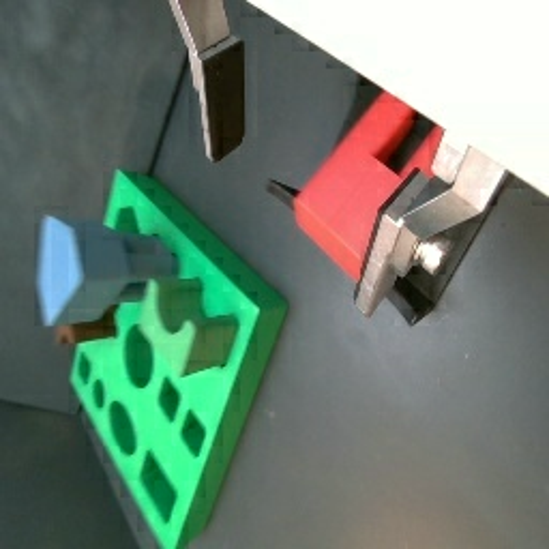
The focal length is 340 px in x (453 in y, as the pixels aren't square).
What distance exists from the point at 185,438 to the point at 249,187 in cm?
19.9

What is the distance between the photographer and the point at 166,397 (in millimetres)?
354

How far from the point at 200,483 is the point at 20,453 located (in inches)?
12.59

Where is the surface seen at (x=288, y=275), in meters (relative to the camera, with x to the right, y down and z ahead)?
(0.019, -0.001, 0.318)

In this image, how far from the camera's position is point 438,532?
24.9 cm

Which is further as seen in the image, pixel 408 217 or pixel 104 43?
pixel 104 43

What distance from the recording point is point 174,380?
33.4 cm

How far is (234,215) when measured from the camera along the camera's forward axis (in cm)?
35.3

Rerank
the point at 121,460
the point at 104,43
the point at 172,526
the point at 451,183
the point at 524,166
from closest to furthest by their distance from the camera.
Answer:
the point at 524,166 < the point at 451,183 < the point at 172,526 < the point at 104,43 < the point at 121,460

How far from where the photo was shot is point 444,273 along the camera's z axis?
0.782ft

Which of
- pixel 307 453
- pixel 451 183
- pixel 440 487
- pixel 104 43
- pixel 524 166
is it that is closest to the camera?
pixel 524 166

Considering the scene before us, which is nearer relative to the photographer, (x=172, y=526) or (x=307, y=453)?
(x=307, y=453)

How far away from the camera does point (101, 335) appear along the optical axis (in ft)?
1.227

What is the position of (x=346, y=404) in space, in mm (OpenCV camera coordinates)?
(67, 82, 288)

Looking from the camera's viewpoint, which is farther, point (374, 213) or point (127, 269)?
point (127, 269)

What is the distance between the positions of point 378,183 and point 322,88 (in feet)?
0.395

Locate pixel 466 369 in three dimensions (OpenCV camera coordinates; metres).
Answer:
(0.142, 0.050, 0.238)

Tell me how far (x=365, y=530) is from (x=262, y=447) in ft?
0.358

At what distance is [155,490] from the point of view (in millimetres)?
368

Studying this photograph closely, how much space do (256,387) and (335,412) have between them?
0.082m

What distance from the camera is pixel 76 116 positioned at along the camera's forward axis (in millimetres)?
385

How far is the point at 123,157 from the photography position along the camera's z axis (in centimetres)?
40.8

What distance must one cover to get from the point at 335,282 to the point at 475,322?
10.7 centimetres
